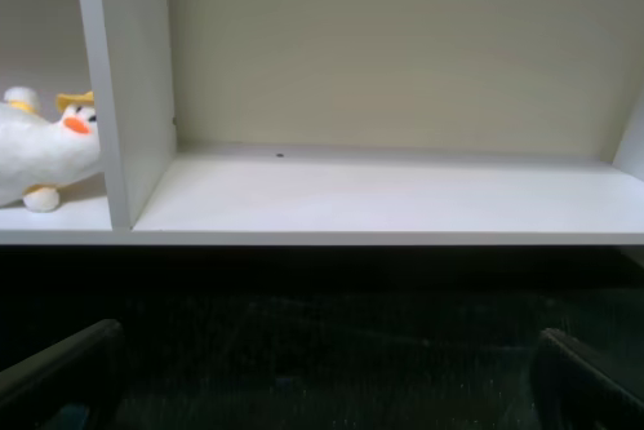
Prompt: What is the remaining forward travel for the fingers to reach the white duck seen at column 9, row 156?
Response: That'd be 194 millimeters.

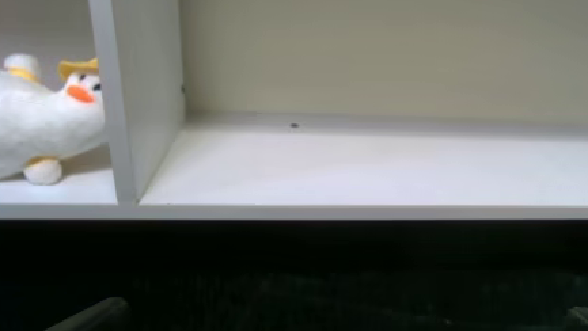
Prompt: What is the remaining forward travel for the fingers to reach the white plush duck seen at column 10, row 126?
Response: That'd be 194 millimeters.

